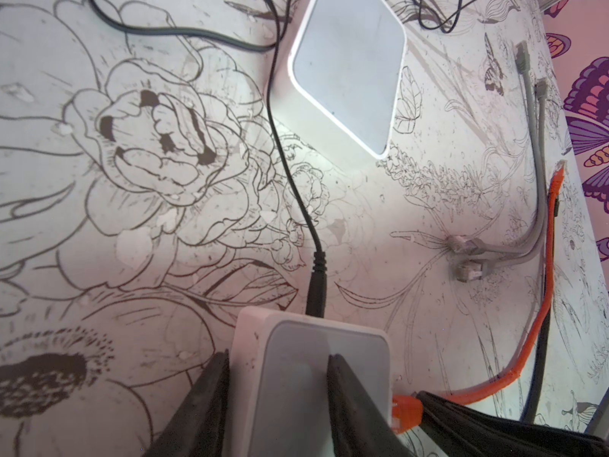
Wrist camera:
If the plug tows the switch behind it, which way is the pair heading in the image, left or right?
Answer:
Right.
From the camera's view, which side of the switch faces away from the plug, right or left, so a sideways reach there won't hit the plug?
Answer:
Left.
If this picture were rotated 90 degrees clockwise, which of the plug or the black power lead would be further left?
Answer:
The plug.
